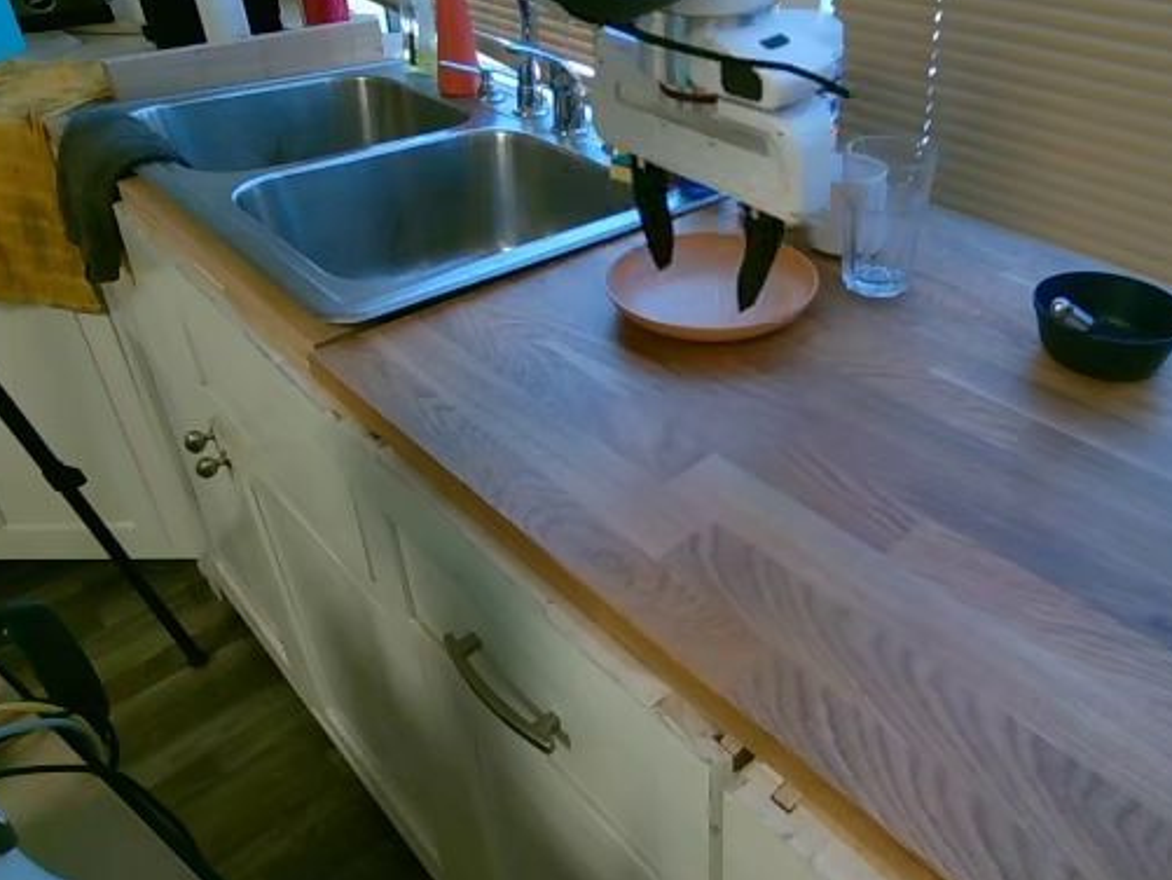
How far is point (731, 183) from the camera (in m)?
0.615
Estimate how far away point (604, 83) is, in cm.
65.6
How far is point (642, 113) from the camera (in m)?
0.644
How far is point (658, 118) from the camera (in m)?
0.635
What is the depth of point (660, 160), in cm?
65.4
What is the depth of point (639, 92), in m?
0.640
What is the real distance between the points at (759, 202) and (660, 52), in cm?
11.2
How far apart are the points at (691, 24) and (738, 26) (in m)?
0.028
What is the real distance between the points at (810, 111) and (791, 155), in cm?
3.1
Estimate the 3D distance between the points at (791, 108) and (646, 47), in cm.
9.9
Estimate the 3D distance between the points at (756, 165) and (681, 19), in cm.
10.0
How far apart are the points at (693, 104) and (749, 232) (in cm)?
9.5
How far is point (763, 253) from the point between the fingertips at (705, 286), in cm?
7.7
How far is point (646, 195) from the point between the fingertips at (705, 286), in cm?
8.2
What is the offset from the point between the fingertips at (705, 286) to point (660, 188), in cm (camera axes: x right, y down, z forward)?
-3.3, -7.1, -2.6
